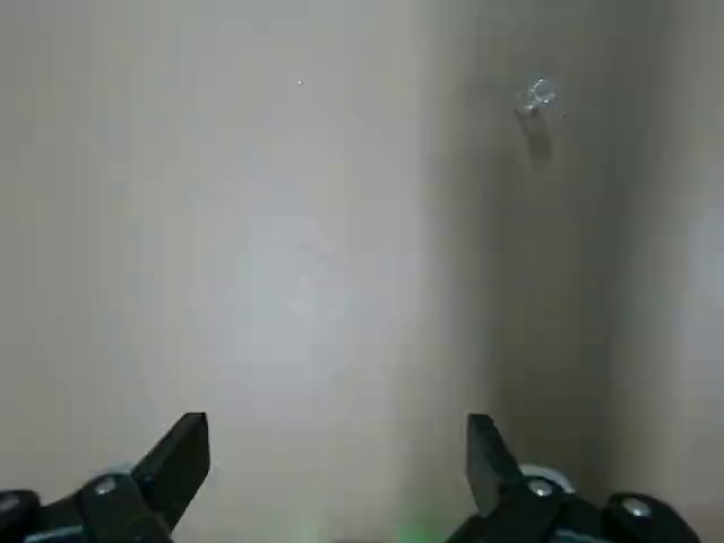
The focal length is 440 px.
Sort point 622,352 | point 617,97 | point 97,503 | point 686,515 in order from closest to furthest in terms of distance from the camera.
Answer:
point 97,503 → point 617,97 → point 622,352 → point 686,515

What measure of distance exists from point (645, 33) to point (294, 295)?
1.769 ft

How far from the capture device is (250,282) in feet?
1.969

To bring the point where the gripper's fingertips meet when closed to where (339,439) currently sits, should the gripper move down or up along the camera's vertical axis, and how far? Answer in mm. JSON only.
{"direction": "down", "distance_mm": 188}

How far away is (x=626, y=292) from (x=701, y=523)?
1.272 feet

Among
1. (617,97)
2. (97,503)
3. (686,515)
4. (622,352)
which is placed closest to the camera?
(97,503)

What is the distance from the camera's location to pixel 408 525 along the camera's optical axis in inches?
26.61

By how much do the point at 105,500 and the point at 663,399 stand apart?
0.719 metres

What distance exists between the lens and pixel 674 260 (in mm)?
572

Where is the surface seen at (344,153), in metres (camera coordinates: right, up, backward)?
(-0.025, 0.159, -0.559)

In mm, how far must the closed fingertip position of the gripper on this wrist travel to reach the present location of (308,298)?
452

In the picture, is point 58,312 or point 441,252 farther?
point 58,312

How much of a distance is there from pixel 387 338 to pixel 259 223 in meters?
0.234

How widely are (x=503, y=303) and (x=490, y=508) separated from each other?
0.538 m

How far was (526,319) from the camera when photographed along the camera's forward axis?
59.7 cm

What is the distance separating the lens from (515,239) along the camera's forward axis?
57.5cm

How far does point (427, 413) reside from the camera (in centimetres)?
63.3

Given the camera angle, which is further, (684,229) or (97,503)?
(684,229)

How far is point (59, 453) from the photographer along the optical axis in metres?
0.672

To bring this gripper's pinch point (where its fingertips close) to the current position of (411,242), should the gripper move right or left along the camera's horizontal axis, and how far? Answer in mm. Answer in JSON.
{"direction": "right", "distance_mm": 71}

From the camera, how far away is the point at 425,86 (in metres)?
0.539

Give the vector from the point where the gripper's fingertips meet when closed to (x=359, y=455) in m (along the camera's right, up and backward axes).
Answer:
(0.001, -0.214, -0.496)

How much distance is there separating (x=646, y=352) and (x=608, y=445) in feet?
0.487

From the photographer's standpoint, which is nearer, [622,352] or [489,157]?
[489,157]

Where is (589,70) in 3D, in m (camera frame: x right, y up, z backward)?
(0.274, 0.252, -0.528)

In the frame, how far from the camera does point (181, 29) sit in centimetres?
53.5

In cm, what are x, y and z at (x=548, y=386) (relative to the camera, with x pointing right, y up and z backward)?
(26.0, -15.3, -61.7)
